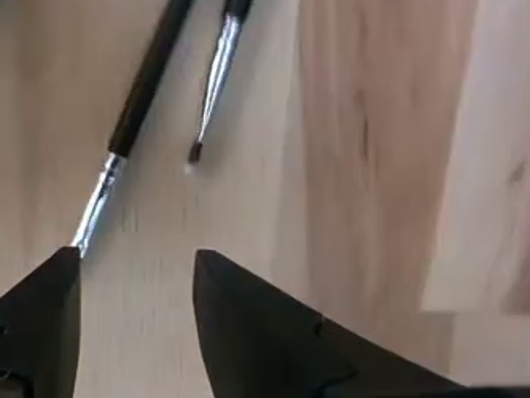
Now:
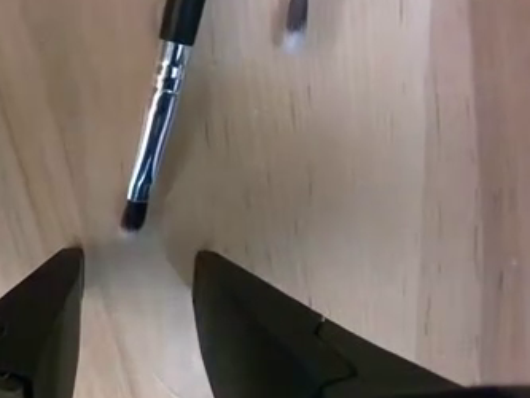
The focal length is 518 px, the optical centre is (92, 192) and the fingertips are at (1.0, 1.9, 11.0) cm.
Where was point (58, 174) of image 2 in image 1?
[19, 225]
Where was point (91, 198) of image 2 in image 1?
[39, 246]
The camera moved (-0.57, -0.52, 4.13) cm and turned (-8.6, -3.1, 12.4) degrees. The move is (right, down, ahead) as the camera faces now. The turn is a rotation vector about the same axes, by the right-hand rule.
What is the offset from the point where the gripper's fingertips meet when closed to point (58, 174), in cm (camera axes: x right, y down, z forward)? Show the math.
In image 1: (19, 225)
Lens distortion: small
With the camera's turn undone = (19, 225) rotated by (8.6, 3.1, -12.4) degrees = (48, 160)
Shift in y = 160 - 174 = -14 px
Pixels from centre = 160 - 192 = -32 px
Depth = (focal length * move down - pixels from centre * move ahead) / shift = (518 * (-0.52) - (-32) * 4.13) / (-14) = (-269.36 - (-132.16)) / (-14) = -137.2 / (-14) = 9.8 cm
Right of the camera = (x - centre x) * depth / focal length = (58 - 92) * 9.8 / 518 = -0.6 cm
Down from the camera = (y - centre y) * depth / focal length = (174 - 192) * 9.8 / 518 = -0.3 cm
Offset = (right, down, depth) - fingertips = (-0.6, -0.3, 9.8) - (1.0, 1.9, 11.0) = (-1.6, -2.2, -1.2) cm
If I closed now, would that point be between the fingertips? no
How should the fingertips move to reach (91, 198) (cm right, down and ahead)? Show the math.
In image 1: (39, 246)
Lens distortion: small
With the camera's turn undone = (39, 246) rotated by (8.6, 3.1, -12.4) degrees = (72, 176)
Shift in y = 176 - 198 = -22 px
Pixels from centre = 176 - 192 = -16 px
Depth = (focal length * move down - pixels from centre * move ahead) / shift = (518 * (-0.52) - (-16) * 4.13) / (-22) = (-269.36 - (-66.08)) / (-22) = -203.28 / (-22) = 9.2 cm
Right of the camera = (x - centre x) * depth / focal length = (91 - 92) * 9.2 / 518 = 0.0 cm
Down from the camera = (y - centre y) * depth / focal length = (198 - 192) * 9.2 / 518 = 0.1 cm
Offset = (right, down, depth) - fingertips = (0.0, 0.1, 9.2) - (1.0, 1.9, 11.0) = (-1.0, -1.8, -1.8) cm
If I closed now, would that point be between the fingertips? no
